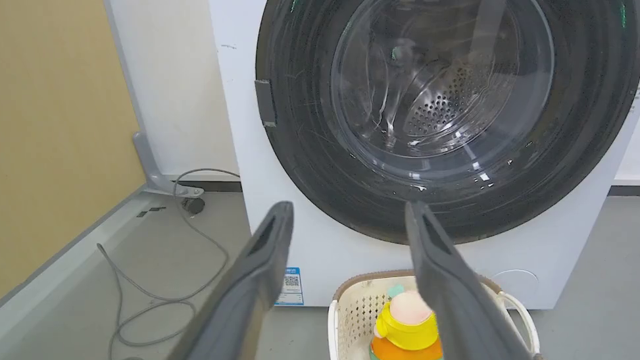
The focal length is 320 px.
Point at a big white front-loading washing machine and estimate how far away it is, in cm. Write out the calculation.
Location: (435, 83)
Edge pixels: (233, 135), (629, 135)
Size in the image = 629 - 233 = 396 px
Actual size: about 60.4 cm
Distance from the camera = focal length * actual size / size in the image = 320 * 60.4 / 396 = 48.8 cm
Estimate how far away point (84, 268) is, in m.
0.852
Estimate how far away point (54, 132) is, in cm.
76.1
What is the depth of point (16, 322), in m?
0.682
